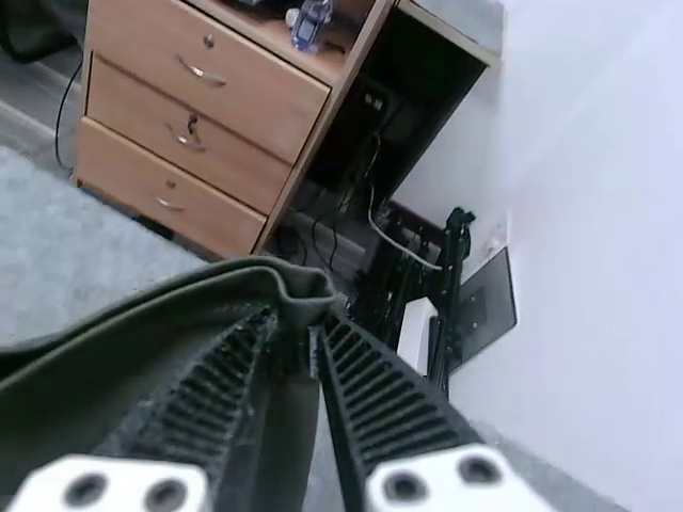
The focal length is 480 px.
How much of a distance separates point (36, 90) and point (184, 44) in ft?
2.462

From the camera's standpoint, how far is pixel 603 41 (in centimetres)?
110.4

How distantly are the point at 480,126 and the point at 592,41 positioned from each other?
307 millimetres

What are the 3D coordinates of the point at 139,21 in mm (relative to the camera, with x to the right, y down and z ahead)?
(-397, -461, 988)

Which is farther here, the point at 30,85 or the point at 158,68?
the point at 30,85

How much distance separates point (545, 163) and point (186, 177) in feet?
2.903

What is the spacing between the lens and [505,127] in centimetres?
126.7

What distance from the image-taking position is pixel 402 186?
1.445m

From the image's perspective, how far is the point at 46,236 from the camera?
0.355 meters

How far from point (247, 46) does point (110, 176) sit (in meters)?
0.537

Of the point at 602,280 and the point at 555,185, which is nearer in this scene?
the point at 602,280

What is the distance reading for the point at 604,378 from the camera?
0.715 m

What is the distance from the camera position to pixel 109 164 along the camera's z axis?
1.231 meters

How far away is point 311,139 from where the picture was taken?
1.073m

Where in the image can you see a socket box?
[448,277]

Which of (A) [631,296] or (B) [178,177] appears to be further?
(B) [178,177]

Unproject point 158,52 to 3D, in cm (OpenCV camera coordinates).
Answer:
(-37.0, -41.1, 102.1)

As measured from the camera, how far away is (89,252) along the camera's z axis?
361mm
